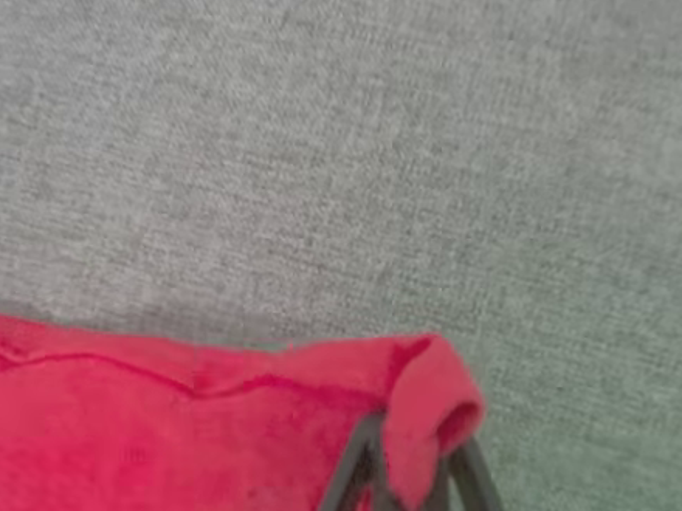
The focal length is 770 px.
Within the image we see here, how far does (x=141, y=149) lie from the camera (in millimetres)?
175

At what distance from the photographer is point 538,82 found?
6.29 inches

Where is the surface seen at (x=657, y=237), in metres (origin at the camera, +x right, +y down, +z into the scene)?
(0.062, -0.003, 0.148)

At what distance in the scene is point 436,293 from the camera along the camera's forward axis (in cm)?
15.4

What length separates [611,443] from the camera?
0.458 feet

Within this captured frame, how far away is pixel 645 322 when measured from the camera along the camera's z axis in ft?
0.47

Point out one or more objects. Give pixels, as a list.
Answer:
- hem [431,401]

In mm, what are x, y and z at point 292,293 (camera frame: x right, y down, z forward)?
(-10, 8, 160)

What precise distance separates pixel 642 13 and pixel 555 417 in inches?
3.37

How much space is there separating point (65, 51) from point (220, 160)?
0.05 m

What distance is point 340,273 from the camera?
0.16 metres

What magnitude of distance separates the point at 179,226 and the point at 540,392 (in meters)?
0.08

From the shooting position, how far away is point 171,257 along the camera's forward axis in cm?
16.7

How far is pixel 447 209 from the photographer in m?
0.16

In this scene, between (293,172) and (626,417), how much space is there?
0.276 feet
